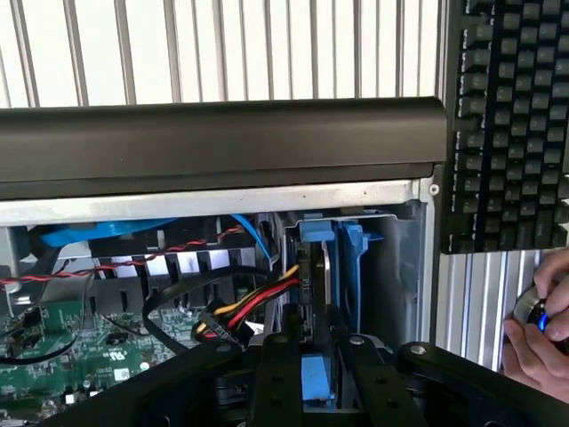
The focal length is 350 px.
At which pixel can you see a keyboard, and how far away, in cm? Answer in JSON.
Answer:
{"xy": [511, 124], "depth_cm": 30.4}

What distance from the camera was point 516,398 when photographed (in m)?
0.08

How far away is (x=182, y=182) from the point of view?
151 mm

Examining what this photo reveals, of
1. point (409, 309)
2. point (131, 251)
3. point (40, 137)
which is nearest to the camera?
point (40, 137)

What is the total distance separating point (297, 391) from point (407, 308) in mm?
141

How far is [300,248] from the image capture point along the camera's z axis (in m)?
0.18

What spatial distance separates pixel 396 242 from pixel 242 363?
141mm

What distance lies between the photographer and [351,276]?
217 millimetres

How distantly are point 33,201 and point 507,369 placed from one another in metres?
0.46

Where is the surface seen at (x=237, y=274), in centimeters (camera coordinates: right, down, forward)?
(-3.0, 3.7, 23.0)

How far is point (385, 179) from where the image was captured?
0.527 feet

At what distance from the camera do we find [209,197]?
0.502ft

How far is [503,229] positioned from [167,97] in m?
0.33

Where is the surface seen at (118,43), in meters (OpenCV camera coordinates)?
(-0.141, -0.148, 0.295)

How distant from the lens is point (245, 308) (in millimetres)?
148

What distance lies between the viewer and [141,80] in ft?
0.99

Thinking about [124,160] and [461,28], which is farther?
[461,28]

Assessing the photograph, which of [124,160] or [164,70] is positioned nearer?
[124,160]
